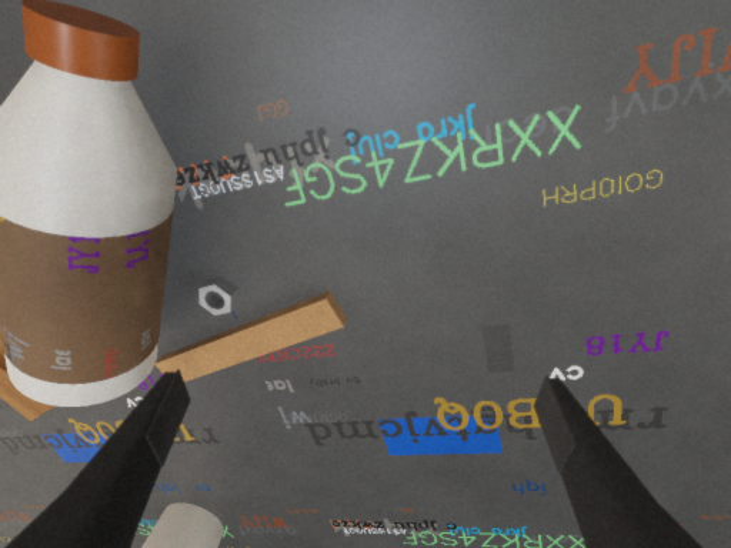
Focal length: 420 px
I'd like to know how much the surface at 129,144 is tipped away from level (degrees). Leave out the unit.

74

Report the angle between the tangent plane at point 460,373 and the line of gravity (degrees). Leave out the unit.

90

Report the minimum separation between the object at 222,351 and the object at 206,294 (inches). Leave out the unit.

0.5

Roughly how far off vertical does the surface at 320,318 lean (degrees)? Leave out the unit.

90

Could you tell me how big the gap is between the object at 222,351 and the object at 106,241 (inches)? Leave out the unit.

0.4

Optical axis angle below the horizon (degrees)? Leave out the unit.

59

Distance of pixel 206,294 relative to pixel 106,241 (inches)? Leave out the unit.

2.6

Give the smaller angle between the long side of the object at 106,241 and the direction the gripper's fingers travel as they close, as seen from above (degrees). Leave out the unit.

71

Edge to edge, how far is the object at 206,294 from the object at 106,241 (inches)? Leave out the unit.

0.6

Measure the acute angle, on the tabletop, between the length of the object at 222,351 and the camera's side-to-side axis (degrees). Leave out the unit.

28

